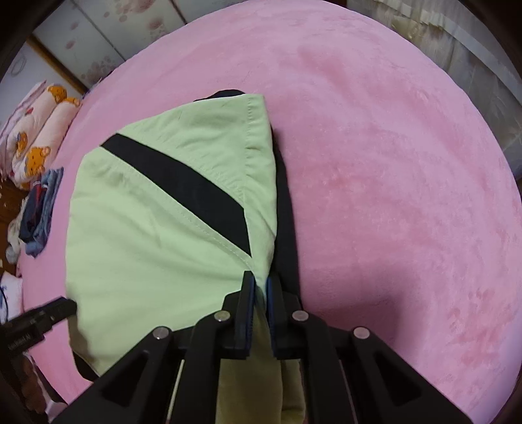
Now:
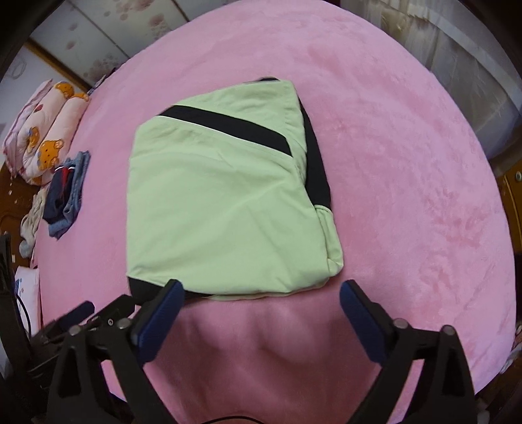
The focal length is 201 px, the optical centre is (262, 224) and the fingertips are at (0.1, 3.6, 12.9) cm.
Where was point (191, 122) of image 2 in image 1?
[125, 161]
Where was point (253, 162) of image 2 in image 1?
[189, 246]
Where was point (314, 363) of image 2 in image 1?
out of view
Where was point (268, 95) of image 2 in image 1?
[223, 121]
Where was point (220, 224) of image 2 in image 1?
[143, 331]
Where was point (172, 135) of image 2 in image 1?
[106, 176]
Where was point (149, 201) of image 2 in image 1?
[80, 269]
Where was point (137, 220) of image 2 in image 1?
[72, 289]
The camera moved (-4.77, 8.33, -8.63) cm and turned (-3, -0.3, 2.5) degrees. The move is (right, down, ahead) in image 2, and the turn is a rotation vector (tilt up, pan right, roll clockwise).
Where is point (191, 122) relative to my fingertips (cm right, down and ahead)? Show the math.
In image 1: (125, 161)
Lens distortion: too large to triangulate
Estimated depth ≈ 25.7 cm
Right of the camera ≈ -10.7 cm
Down from the camera ≈ -15.3 cm
Offset = (right, down, depth) - fingertips = (-10.7, -15.3, 25.7) - (0.1, 3.6, 12.9) = (-10.8, -18.9, 12.8) cm
Between the fingers? no
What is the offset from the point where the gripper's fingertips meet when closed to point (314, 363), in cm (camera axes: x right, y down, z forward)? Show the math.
In image 1: out of view, so can't triangulate
Estimated depth ≈ 17.2 cm
Right of the camera ≈ 5.5 cm
Down from the camera ≈ 14.9 cm
Offset = (right, down, depth) - fingertips = (5.5, 14.9, 17.2) - (0.1, 3.6, 12.9) = (5.4, 11.3, 4.3) cm
Between the fingers? no
